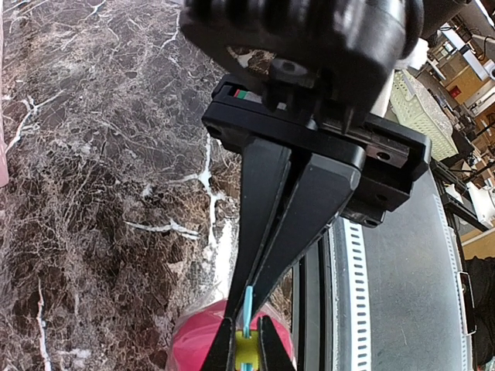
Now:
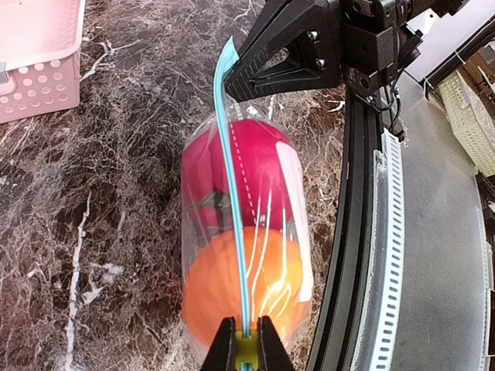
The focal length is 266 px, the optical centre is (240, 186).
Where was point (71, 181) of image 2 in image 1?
[18, 270]
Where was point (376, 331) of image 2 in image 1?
[350, 350]
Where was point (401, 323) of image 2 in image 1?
[374, 335]
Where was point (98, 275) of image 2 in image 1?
[69, 362]
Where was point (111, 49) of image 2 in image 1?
[34, 106]
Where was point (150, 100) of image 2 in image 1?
[80, 163]
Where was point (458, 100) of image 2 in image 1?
[402, 90]
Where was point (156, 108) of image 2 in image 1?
[88, 172]
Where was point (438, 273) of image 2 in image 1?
[405, 275]
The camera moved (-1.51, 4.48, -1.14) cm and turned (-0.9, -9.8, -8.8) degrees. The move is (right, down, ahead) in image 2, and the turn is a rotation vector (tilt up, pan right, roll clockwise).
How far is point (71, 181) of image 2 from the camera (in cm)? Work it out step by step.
Match in image 1: (18, 270)
Lens distortion: too large to triangulate
Depth by eye ≈ 20.2 cm
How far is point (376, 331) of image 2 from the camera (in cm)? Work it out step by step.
Match in image 1: (350, 350)
Lens distortion: too large to triangulate
Depth by eye ≈ 24.6 cm
